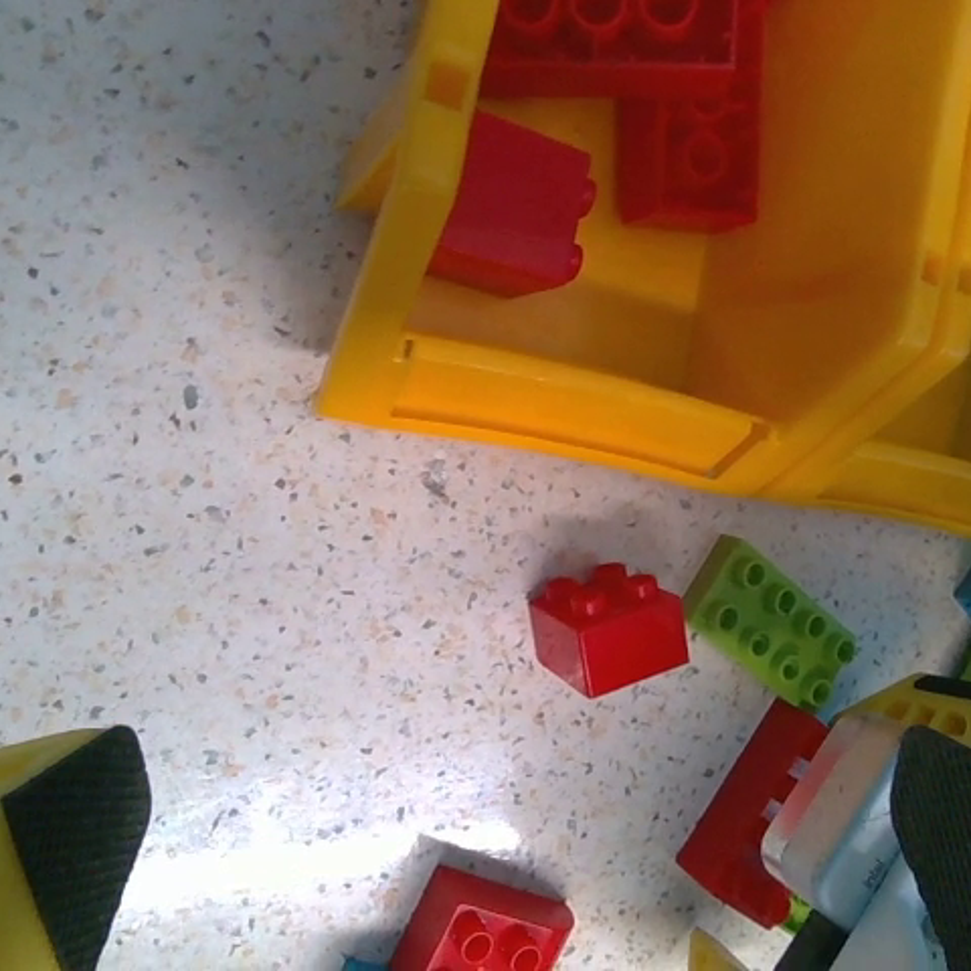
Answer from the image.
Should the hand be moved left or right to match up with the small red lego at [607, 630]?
Easy: right.
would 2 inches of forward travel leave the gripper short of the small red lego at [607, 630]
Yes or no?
yes
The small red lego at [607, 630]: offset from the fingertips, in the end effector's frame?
It's 0.9 inches right, 2.1 inches down and 3.8 inches forward.
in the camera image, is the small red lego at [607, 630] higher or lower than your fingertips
In the camera image, the small red lego at [607, 630] appears higher than the fingertips.
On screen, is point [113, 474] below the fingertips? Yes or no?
No.
